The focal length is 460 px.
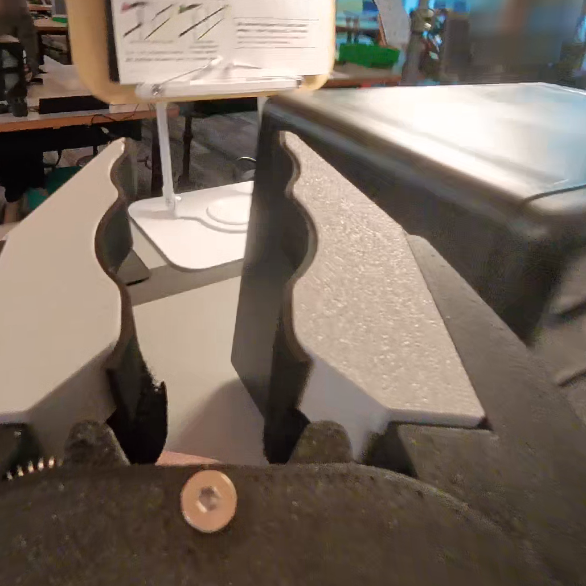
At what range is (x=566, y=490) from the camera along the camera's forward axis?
68mm

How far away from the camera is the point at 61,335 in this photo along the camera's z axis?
0.071 meters

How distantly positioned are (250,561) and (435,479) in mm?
25

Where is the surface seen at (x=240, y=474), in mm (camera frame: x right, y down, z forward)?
(-7, 20, 58)

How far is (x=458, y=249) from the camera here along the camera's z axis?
0.169m

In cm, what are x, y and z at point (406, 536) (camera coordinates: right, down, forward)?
(1.0, 2.4, 5.7)

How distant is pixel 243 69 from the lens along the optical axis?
1.629ft

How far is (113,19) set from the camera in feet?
1.259

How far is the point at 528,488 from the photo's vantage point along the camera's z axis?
2.66 inches

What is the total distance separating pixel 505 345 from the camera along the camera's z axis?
0.083 meters

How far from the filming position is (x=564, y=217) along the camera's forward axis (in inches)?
5.84

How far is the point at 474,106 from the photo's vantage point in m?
0.258

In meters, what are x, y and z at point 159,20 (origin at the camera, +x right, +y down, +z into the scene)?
(-0.138, -0.285, 0.413)
